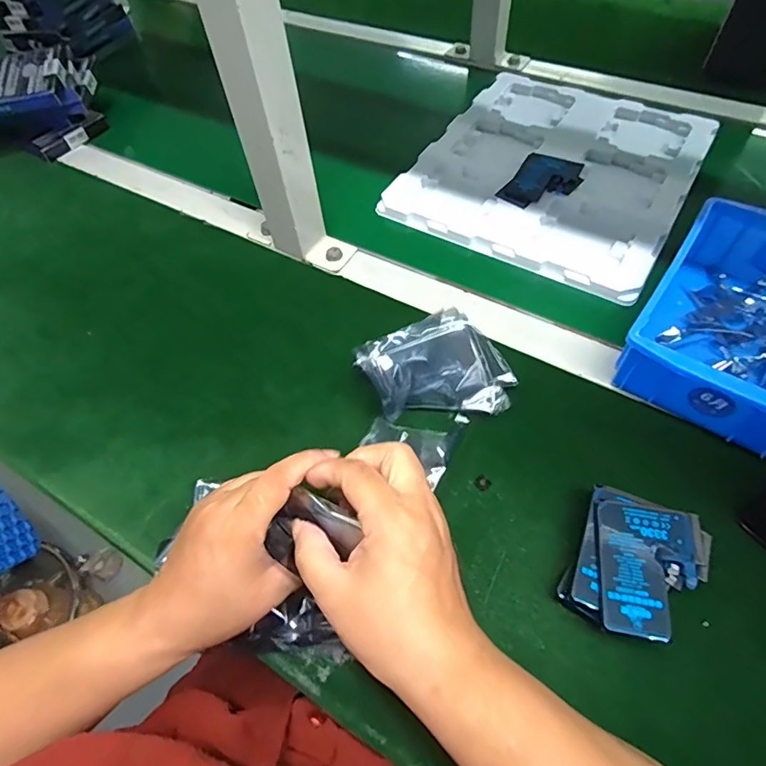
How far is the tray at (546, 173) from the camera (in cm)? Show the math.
Endpoints: (397, 175), (652, 268)
Real size: about 30.5 cm
Size in pixels = sqrt((652 - 397)^2 + (268 - 175)^2) = 271 px
Focal length: about 480 px
Distance = focal length * real size / size in pixels = 480 * 30.5 / 271 = 54.0 cm
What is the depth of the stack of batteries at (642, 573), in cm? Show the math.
Endpoints: (661, 506), (613, 633)
Real size: about 8.3 cm
Size in pixels = sqrt((661 - 613)^2 + (633 - 506)^2) = 136 px
Distance = focal length * real size / size in pixels = 480 * 8.3 / 136 = 29.3 cm
